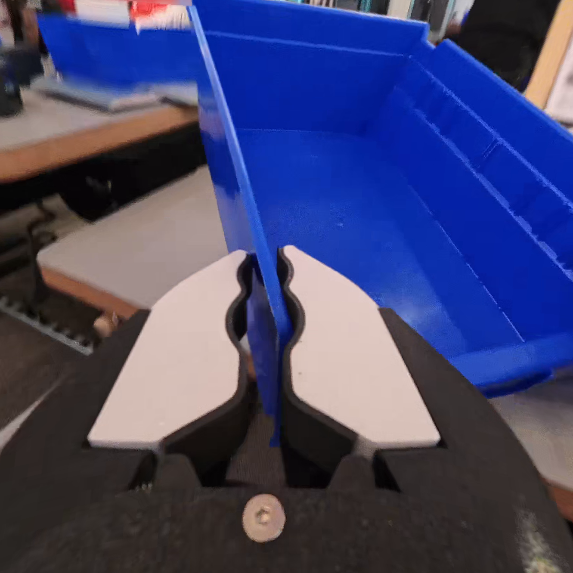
point (161, 97) z distance from camera:
552 mm
the grey table at (142, 243)/the empty blue bin at (357, 203) closer to camera:
The empty blue bin
more remote of point (339, 205) and point (114, 107):
Point (114, 107)
3D distance between the empty blue bin at (357, 203) and point (135, 336):
240 mm
camera distance point (530, 63) minus point (325, 247):
1359 mm
depth to point (116, 15):
603 mm
